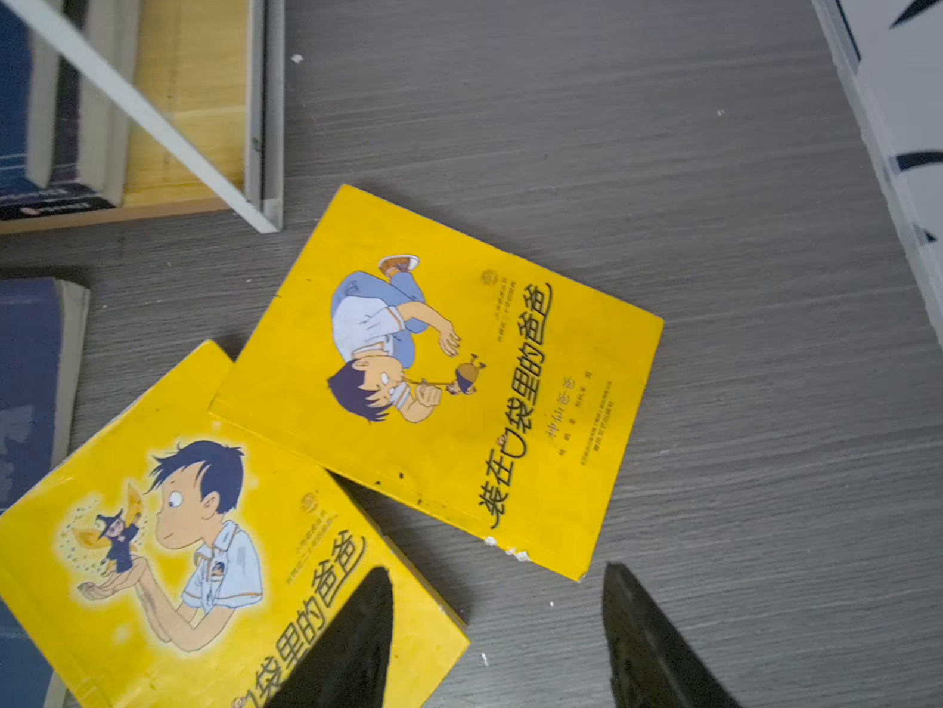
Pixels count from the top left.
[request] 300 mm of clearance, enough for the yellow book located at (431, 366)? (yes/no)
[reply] Yes.
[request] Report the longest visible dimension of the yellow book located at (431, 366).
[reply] 210 mm end to end.
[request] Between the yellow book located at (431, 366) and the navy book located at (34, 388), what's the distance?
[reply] 227 mm or so.
